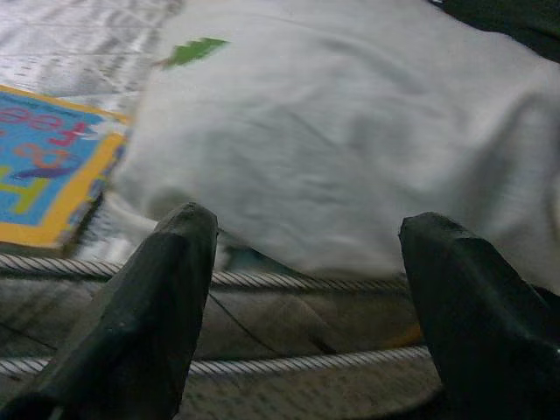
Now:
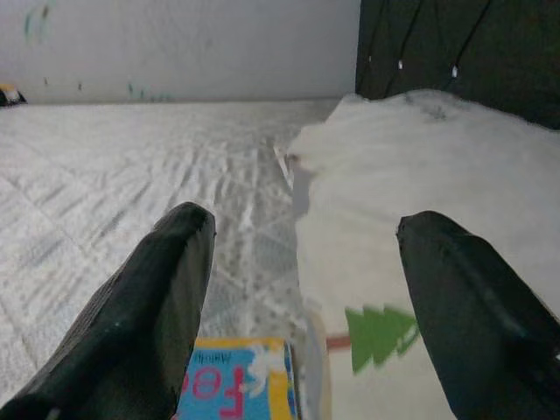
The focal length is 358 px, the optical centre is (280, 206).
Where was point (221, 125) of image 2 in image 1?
out of view
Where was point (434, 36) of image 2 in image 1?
out of view
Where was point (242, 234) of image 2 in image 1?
[127, 53]
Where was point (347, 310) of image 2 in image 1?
[175, 46]
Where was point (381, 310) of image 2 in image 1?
[200, 40]
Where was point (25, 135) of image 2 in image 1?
out of view
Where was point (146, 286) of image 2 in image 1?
on the gripper
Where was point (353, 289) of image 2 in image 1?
[186, 34]
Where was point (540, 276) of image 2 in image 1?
[316, 19]
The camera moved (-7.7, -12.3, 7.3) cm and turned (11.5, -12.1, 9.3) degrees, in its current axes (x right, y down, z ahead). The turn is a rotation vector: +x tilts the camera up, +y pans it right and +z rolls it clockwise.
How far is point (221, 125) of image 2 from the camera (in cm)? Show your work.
Same point in image 1: out of view, so can't triangulate
Depth by eye ≈ 107.0 cm
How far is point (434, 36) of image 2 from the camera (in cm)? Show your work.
Same point in image 1: out of view, so can't triangulate
Depth by eye ≈ 73.5 cm
